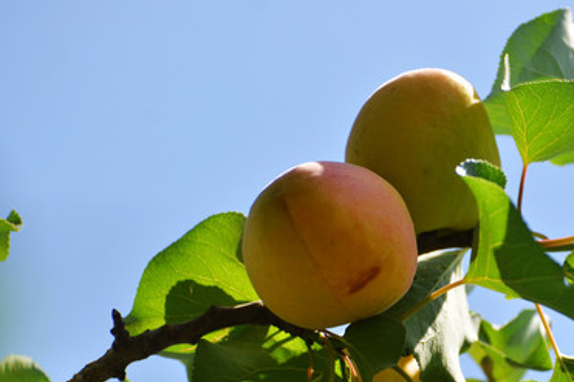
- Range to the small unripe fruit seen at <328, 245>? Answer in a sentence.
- The z-distance from the camera to the small unripe fruit seen at <328, 245> is 33.2 centimeters.
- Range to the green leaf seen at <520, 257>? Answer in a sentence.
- The z-distance from the camera to the green leaf seen at <520, 257> is 33.8 centimeters.
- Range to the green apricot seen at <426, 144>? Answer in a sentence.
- The z-distance from the camera to the green apricot seen at <426, 144> is 38.2 centimeters.
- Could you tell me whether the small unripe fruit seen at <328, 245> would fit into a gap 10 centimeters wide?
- Yes
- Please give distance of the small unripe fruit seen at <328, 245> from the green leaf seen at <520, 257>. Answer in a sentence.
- Taking depth into account, the small unripe fruit seen at <328, 245> and the green leaf seen at <520, 257> are 5.0 centimeters apart.
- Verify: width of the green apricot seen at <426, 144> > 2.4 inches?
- No
